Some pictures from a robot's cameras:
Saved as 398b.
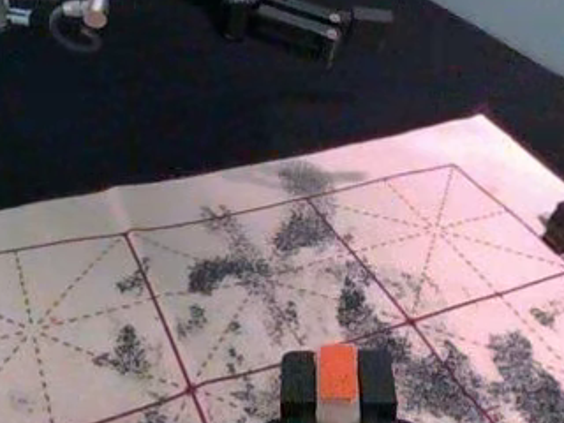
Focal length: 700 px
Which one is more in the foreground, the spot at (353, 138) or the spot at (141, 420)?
spot at (141, 420)
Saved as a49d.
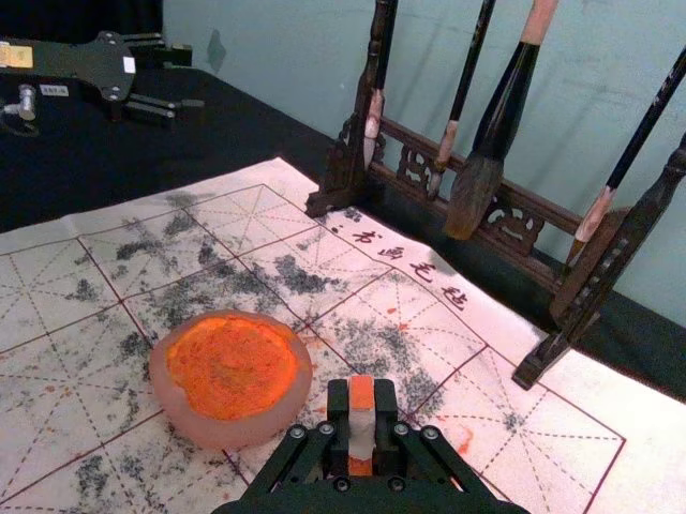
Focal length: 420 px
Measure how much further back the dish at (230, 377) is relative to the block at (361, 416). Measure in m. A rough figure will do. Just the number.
0.11
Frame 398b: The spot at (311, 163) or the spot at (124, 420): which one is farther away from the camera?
spot at (311, 163)
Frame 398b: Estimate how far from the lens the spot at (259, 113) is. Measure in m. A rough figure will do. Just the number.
0.44
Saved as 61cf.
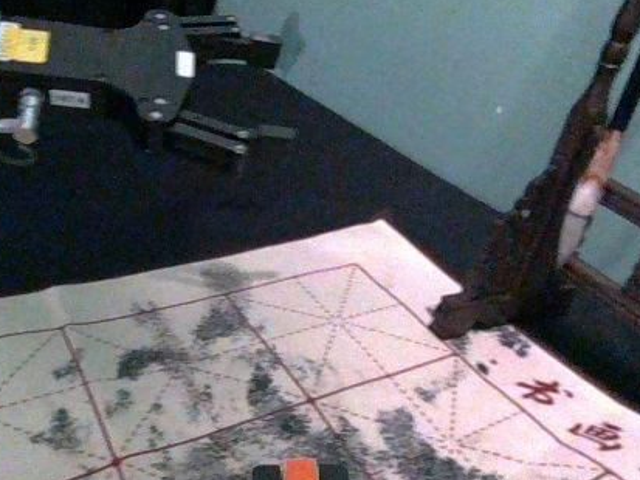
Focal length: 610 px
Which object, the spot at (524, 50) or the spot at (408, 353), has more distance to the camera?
spot at (524, 50)
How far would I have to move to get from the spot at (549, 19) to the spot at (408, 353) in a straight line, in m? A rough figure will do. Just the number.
0.27
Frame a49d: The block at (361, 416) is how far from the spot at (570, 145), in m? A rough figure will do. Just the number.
0.35
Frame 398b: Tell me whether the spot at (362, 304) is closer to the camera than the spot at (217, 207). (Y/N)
Y
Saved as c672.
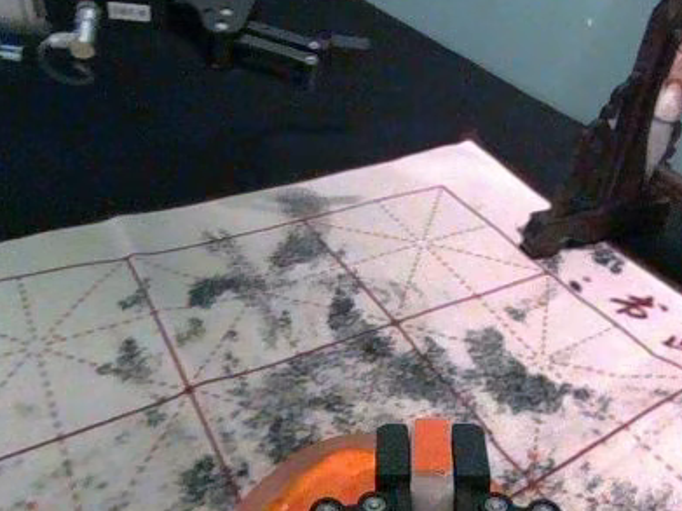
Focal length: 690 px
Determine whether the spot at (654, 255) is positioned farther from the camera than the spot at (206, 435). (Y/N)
Y
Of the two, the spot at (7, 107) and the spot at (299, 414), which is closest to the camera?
spot at (299, 414)
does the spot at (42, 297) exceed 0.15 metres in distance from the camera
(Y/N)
Y
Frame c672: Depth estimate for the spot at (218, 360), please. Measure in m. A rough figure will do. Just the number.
0.30
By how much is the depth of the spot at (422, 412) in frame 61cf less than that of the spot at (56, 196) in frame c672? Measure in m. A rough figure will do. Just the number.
0.10
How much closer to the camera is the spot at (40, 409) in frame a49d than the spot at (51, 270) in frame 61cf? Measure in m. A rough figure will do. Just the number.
0.12
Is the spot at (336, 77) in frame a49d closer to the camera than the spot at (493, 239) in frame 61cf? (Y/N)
N
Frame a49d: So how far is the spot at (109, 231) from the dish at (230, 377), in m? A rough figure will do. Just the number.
0.21
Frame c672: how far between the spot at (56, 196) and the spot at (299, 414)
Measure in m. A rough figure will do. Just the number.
0.21
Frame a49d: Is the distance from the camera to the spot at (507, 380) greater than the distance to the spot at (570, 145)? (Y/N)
N
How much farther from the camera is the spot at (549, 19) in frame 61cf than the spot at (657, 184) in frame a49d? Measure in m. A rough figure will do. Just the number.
0.23
